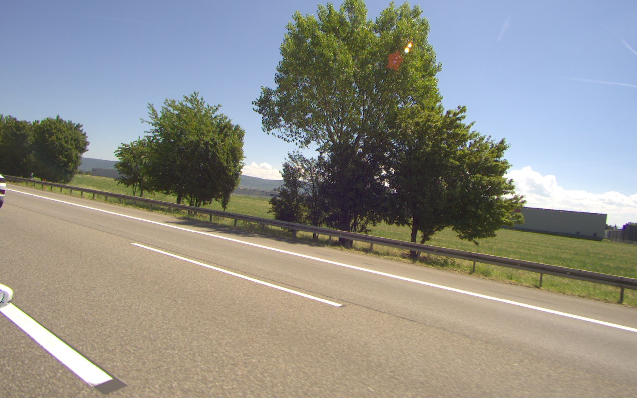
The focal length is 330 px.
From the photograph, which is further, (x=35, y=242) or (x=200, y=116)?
(x=200, y=116)

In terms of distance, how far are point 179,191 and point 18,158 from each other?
37013 mm

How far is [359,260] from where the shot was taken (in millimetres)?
11005

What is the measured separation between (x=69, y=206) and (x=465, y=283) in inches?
773

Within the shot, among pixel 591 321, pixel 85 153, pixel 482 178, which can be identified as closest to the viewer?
pixel 591 321

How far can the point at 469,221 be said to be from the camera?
1588cm

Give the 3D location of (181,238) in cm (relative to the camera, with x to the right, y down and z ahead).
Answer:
(-449, 97, 1065)

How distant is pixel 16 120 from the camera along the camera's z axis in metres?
45.3

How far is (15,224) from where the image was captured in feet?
30.2

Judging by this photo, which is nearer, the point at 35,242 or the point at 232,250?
the point at 35,242

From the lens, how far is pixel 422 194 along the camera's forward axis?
678 inches

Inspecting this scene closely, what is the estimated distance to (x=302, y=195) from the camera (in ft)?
66.4

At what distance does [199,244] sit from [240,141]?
20.8m

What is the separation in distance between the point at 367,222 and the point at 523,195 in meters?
8.33

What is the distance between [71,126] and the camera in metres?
41.9

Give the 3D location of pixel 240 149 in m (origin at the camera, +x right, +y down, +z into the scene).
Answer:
(-6.57, -4.68, 27.15)

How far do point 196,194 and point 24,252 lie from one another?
806 inches

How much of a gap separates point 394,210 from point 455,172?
4522mm

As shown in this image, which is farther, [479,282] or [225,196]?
[225,196]

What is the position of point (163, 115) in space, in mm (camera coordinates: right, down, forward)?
(-13486, -7636, 28197)

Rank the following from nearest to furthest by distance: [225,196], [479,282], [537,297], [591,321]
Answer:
[591,321], [537,297], [479,282], [225,196]

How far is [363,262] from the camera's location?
10832 millimetres

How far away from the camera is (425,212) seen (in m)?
16.6
